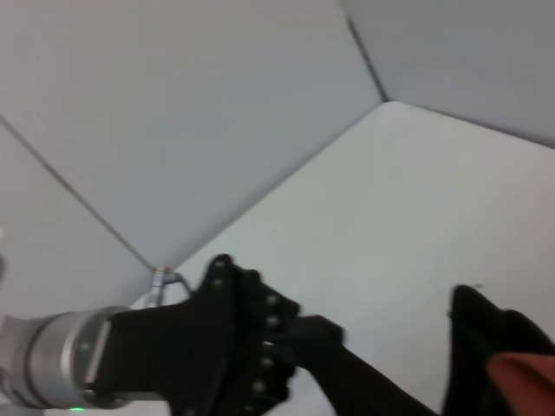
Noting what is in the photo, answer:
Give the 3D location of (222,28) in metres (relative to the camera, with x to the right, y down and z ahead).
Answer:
(-0.072, -0.215, 0.627)

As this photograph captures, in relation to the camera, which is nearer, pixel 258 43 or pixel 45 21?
pixel 45 21

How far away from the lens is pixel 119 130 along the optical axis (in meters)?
0.617

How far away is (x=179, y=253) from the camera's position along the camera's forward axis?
2.331 ft

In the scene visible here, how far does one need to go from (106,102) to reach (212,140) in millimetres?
136

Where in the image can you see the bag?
(486, 338)

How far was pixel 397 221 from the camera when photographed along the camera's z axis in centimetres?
54.4

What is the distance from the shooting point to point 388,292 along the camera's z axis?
48.2cm

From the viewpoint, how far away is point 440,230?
0.506 metres

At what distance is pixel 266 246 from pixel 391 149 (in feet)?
0.637

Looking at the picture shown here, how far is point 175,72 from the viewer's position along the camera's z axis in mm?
621

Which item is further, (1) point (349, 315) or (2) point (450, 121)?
(2) point (450, 121)

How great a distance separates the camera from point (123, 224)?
661mm

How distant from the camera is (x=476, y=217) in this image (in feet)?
1.625

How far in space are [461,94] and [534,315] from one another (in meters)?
0.297

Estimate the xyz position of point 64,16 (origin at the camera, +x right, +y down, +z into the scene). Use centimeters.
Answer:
(-22.7, -20.0, 55.0)

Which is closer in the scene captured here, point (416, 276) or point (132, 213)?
point (416, 276)

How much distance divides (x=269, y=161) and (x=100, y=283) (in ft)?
0.893
